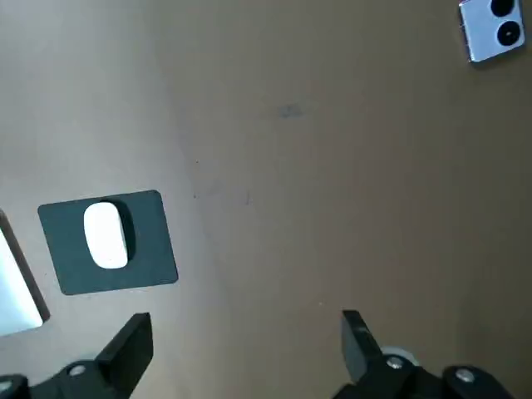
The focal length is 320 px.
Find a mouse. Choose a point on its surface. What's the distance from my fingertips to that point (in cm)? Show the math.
Where the fingertips would meet: at (249, 313), depth ≈ 15.6 cm
Mouse: at (105, 236), depth ≈ 51.6 cm
Forward = object depth - fingertip depth = 51.6 - 15.6 = 36.0 cm
Right of the fingertips ≈ -25.2 cm
Down from the fingertips ≈ 0.3 cm
Straight-line distance = √(forward² + right² + down²) = √(36.0² + (-25.2)² + 0.3²) = 43.9 cm
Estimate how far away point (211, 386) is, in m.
0.59
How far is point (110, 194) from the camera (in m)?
0.52
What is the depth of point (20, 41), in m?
0.48
